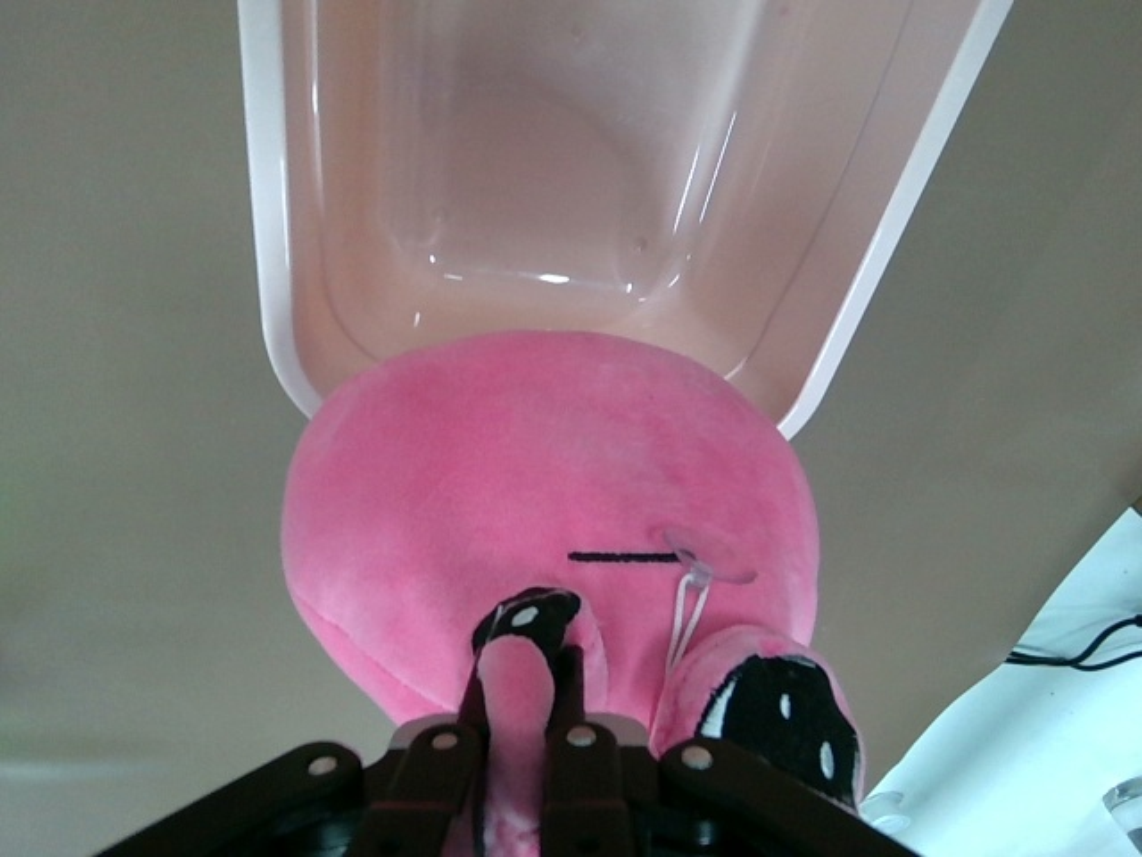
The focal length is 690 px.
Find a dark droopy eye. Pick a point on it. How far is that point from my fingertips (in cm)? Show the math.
Where the fingertips would meet: at (529, 682), depth ≈ 16.4 cm
Dark droopy eye: at (771, 706), depth ≈ 15.1 cm
Forward = object depth - fingertip depth = 15.1 - 16.4 = -1.3 cm
Right of the fingertips ≈ 5.4 cm
Down from the fingertips ≈ 0.1 cm
Distance = √(forward² + right² + down²) = √((-1.3)² + 5.4² + 0.1²) = 5.6 cm
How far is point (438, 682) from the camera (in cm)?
17.7
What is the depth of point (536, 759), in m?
0.121
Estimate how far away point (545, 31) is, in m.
0.335
